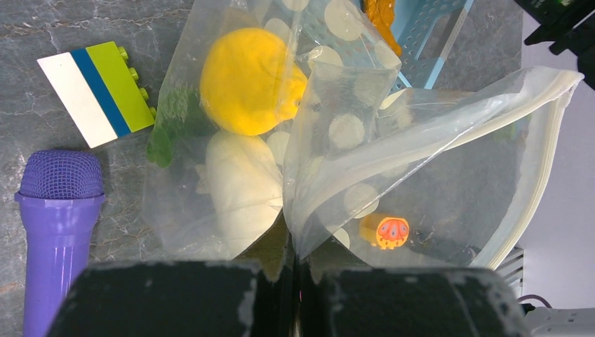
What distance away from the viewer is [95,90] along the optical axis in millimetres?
215

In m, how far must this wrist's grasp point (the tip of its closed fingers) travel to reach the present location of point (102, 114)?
0.170

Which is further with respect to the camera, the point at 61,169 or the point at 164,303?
the point at 61,169

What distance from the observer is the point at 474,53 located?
0.529 metres

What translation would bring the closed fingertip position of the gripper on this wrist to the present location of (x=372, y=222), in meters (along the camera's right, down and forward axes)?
(0.091, 0.050, 0.239)

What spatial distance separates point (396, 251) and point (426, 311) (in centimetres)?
42.8

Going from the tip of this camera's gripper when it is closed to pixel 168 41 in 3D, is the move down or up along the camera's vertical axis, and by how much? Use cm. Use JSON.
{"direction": "up", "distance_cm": 13.0}

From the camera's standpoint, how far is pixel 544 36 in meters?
0.243

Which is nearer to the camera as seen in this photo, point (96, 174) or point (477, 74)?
point (96, 174)

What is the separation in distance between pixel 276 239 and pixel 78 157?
182mm

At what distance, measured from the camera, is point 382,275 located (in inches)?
1.31

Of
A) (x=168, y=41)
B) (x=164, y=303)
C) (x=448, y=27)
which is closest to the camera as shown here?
(x=164, y=303)

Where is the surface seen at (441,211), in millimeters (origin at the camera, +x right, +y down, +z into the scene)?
(233, 71, 505)

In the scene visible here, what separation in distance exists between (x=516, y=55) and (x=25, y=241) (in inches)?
31.79

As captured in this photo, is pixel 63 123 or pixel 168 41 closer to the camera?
pixel 63 123

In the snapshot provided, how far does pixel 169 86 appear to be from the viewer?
10.34 inches

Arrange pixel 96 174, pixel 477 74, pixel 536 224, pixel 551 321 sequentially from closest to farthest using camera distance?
pixel 96 174 < pixel 551 321 < pixel 477 74 < pixel 536 224

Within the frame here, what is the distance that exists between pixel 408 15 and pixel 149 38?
330 millimetres

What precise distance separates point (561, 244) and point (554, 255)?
0.096 ft

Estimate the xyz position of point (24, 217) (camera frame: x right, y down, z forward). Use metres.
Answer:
(-0.180, 0.031, 0.194)

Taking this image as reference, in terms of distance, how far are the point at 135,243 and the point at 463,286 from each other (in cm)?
28.5

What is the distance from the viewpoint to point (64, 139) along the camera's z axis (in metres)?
0.229

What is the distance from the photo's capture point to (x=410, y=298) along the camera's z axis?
0.032 metres

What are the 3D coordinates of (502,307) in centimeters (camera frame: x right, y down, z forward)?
(2.1, 1.4, 3.1)

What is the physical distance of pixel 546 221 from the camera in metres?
0.644

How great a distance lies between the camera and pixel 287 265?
77mm

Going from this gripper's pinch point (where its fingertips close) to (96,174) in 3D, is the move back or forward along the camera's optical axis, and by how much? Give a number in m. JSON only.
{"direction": "forward", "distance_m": 0.066}
